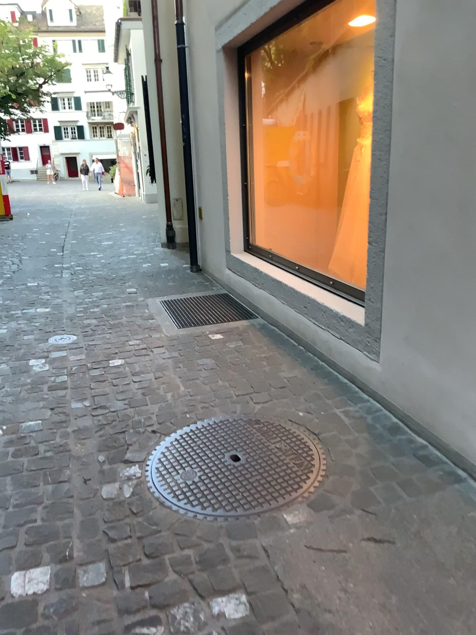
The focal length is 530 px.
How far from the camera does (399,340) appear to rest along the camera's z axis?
233 centimetres

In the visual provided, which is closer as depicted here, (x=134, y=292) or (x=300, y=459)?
(x=300, y=459)

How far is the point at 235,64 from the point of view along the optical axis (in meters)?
4.39

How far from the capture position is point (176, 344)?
3537 mm

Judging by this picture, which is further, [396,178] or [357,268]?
[357,268]

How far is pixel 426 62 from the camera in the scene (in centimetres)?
192

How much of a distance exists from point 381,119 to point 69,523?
2.00m

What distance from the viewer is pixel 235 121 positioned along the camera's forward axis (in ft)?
14.8

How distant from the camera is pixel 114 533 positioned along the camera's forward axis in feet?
5.82

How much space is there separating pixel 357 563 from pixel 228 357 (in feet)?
5.90

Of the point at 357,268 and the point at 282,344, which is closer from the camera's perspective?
the point at 282,344

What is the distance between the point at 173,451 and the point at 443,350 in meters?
1.17

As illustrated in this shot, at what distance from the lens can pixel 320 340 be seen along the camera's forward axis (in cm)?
311

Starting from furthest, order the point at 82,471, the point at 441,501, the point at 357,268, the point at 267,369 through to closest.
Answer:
1. the point at 357,268
2. the point at 267,369
3. the point at 82,471
4. the point at 441,501

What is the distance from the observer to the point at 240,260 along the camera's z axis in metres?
4.49

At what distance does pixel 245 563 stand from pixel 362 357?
52.1 inches

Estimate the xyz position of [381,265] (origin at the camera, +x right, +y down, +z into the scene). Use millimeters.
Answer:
(651, -203, 2367)

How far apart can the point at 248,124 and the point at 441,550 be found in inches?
147

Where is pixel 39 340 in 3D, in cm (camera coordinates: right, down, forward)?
(-139, 21, 370)

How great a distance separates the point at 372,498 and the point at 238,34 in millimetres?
3619

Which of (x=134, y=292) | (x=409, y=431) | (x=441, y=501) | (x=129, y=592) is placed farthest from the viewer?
(x=134, y=292)

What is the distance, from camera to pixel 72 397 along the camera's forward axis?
9.23 feet

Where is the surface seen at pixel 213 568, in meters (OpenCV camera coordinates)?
(-0.07, 0.78, 1.59)
